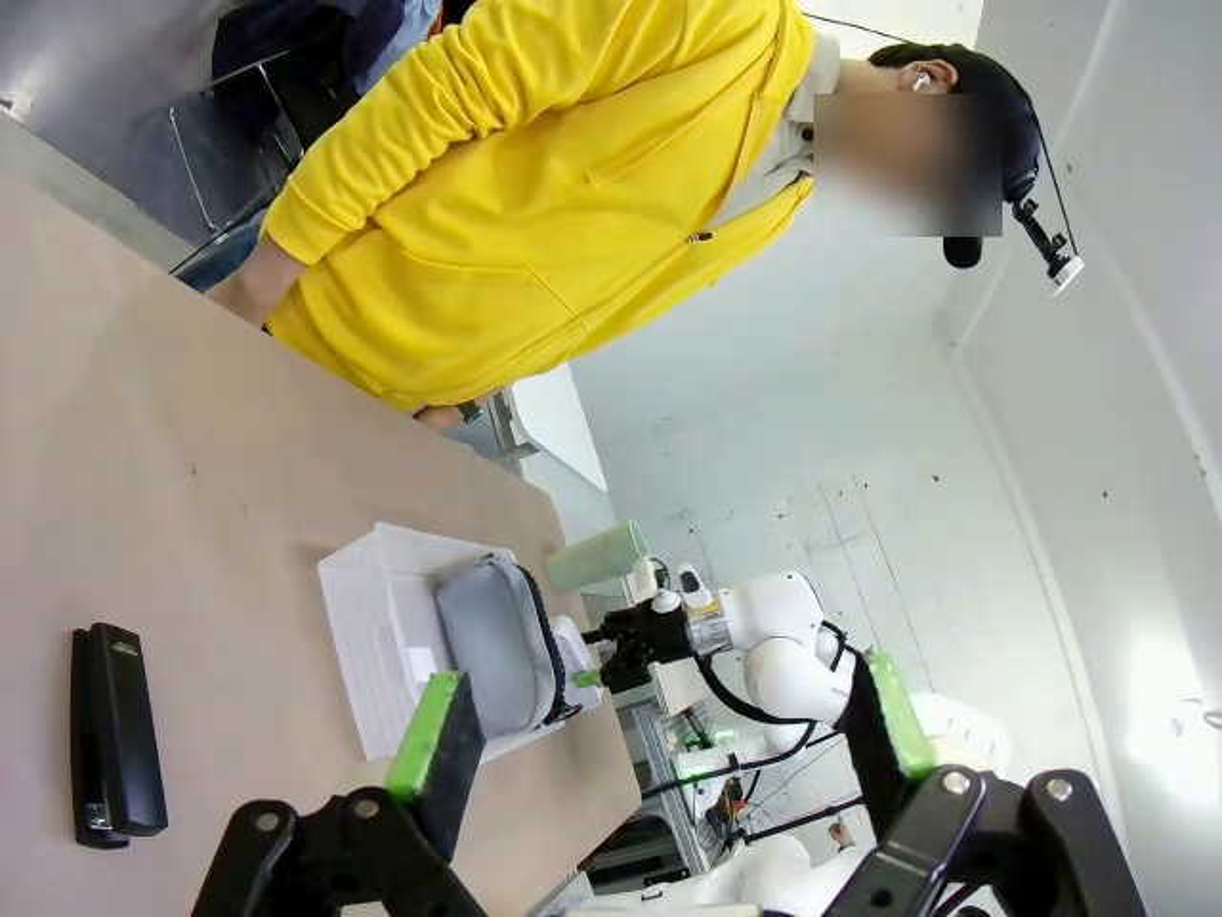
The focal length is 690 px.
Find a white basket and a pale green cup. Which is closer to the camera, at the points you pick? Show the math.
White basket: at (373, 631), depth ≈ 52.5 cm
Pale green cup: at (598, 558), depth ≈ 111.5 cm
Comparison: 52.5 < 111.5
Closer: white basket
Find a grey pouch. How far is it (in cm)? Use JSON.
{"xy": [489, 642], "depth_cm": 70.9}
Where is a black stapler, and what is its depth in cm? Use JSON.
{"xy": [115, 736], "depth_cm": 25.7}
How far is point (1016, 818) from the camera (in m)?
0.084
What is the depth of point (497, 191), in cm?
63.6
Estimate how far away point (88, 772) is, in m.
0.258
